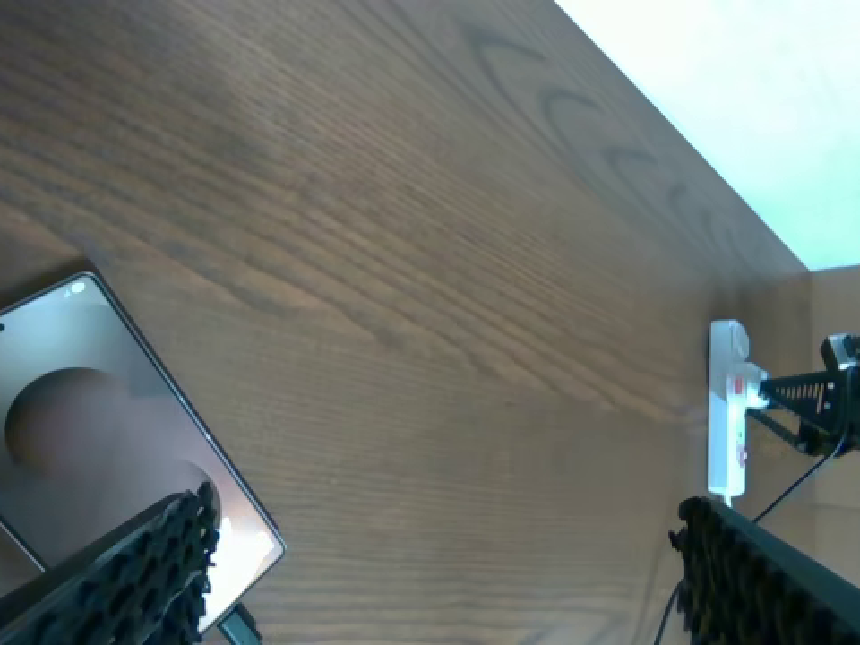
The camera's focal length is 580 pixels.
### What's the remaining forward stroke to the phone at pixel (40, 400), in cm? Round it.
12 centimetres

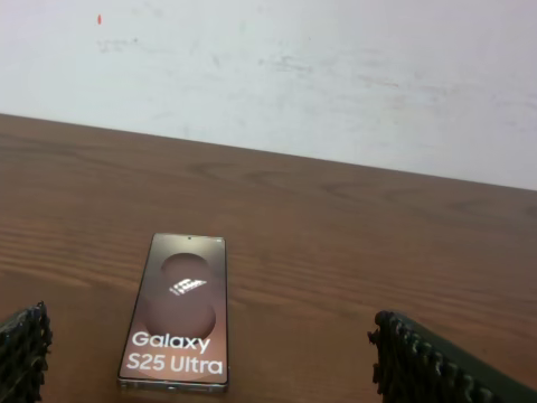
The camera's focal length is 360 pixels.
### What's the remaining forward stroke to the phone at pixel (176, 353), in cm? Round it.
12 centimetres

